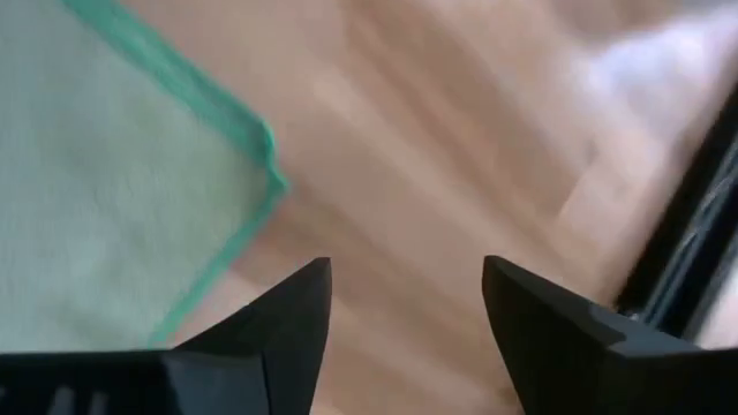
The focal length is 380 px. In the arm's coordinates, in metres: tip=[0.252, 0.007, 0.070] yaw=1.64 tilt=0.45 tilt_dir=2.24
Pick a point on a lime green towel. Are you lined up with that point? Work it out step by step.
Lime green towel: pixel (142, 183)
Where the gripper would land: (333, 227)
Gap right in the image ~ -0.082 m
Gap up in the image ~ 0.023 m
Image right, in the arm's axes = (cos(yaw), sin(yaw)) = (cos(1.64), sin(1.64)) = (-0.069, 0.998)
Image up, in the arm's axes = (-sin(yaw), cos(yaw)) = (-0.998, -0.069)
Move = gap right * image right + gap up * image up = -0.082 * (-0.069, 0.998) + 0.023 * (-0.998, -0.069) = (-0.017, -0.083) m
Target = tip + move = (0.252, 0.007) + (-0.017, -0.083) = (0.235, -0.076) m
Distance to move = sqrt((-0.017)**2 + (-0.083)**2) = 0.085 m
Lined up (within 0.02 m)? 0.085 >= 0.02, so no
